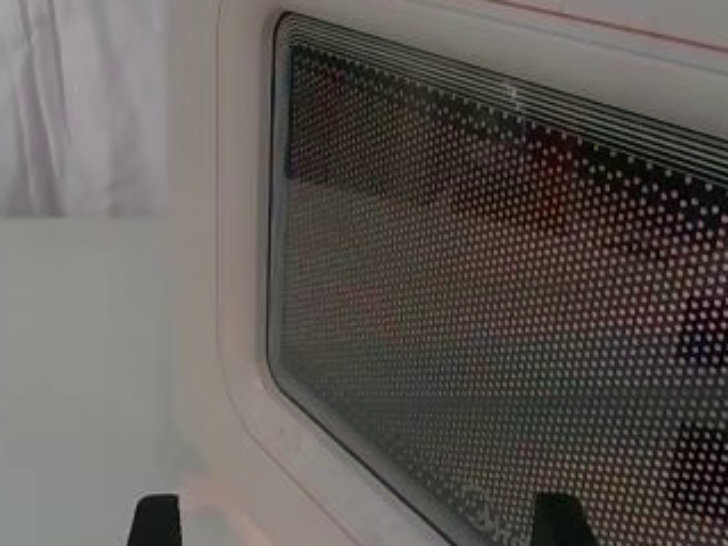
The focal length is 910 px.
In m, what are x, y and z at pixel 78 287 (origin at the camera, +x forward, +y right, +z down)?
(0.531, -0.171, 0.009)

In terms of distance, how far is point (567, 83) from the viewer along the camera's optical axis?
0.178 meters

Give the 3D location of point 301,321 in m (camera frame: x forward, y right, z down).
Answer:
(0.286, -0.020, 0.015)

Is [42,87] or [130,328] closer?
[130,328]

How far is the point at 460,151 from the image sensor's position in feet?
0.697

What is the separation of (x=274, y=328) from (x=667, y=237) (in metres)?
0.155

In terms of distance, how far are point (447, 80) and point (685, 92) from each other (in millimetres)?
63

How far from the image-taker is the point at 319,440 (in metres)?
0.289

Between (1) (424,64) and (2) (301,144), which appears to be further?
(2) (301,144)

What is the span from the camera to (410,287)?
241 mm

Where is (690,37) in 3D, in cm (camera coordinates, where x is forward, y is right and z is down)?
(15.3, 5.5, -4.0)

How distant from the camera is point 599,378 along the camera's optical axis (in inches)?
7.81

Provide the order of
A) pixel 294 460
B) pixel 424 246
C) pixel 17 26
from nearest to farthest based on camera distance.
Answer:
pixel 424 246 → pixel 294 460 → pixel 17 26

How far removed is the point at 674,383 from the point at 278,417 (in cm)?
15.3

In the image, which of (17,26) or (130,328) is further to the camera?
(17,26)

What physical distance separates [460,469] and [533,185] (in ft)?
0.274

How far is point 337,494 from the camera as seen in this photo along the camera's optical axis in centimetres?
28.5

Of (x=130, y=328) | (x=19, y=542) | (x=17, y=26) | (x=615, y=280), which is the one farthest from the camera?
(x=17, y=26)

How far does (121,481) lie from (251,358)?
11.1 centimetres

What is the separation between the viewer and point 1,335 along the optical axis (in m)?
0.479

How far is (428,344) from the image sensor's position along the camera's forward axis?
0.240m

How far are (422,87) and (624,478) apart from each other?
0.325 ft

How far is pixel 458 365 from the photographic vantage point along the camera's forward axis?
234mm
